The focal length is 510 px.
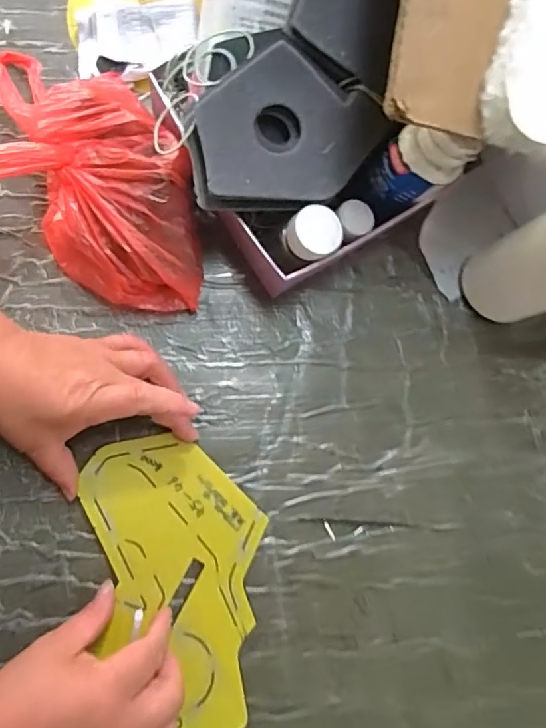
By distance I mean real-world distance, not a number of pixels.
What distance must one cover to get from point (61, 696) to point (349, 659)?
0.655ft

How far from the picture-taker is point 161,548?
0.383m

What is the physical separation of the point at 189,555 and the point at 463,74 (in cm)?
35.9

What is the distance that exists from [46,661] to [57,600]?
0.056m

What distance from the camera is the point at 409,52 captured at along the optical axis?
0.277 meters

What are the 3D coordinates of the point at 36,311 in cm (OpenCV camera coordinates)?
(-19.5, -4.5, 38.7)

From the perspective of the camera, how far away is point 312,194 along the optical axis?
0.356 metres

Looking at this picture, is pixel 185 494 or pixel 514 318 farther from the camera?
pixel 514 318

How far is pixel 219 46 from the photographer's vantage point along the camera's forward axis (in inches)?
13.78

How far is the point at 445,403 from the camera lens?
43.9cm

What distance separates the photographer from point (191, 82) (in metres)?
0.347

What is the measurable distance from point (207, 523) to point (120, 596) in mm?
77

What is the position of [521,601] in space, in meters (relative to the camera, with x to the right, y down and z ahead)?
(0.172, 0.165, 0.427)

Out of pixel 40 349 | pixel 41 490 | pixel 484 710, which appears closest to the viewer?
pixel 40 349

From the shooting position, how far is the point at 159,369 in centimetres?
36.7

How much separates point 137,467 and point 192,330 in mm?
114

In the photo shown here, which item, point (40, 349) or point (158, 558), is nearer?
point (40, 349)

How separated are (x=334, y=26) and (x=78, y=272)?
269 mm

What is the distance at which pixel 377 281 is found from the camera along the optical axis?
1.446 ft

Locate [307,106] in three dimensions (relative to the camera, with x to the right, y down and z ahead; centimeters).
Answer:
(2.1, -19.0, 35.6)

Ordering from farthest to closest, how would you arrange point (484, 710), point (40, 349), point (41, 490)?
point (484, 710), point (41, 490), point (40, 349)

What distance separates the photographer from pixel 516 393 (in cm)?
44.8
